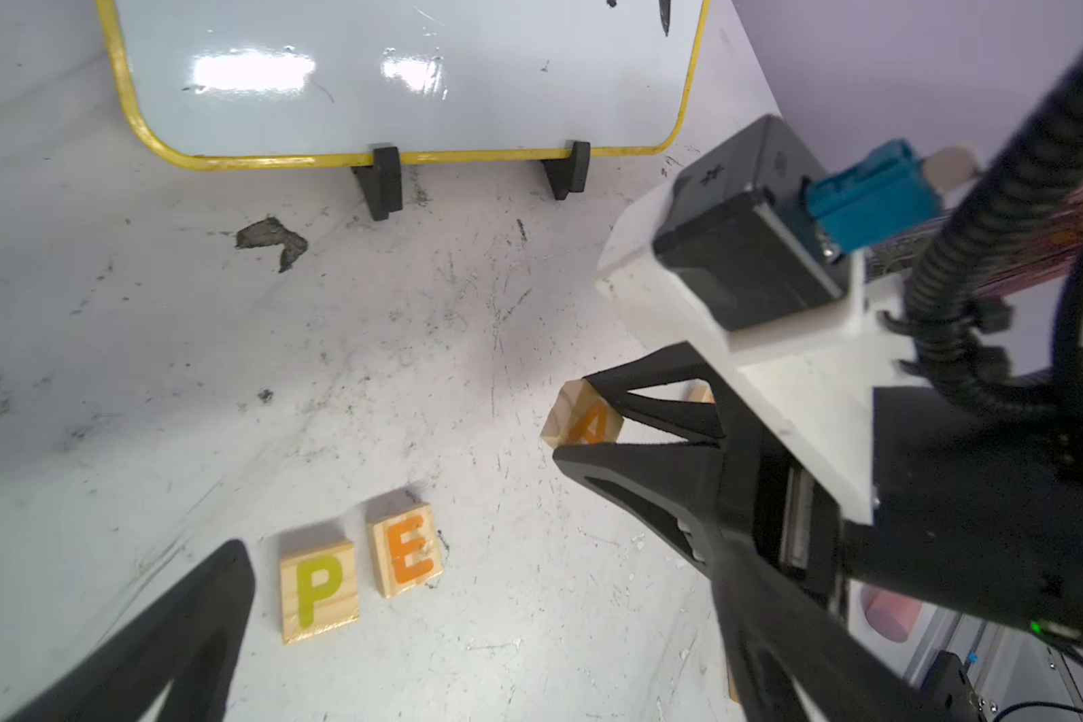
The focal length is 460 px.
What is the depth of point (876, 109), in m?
0.526
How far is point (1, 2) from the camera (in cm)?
20.5
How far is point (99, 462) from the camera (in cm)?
18.0
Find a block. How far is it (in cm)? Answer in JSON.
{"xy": [319, 576], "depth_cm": 19.2}
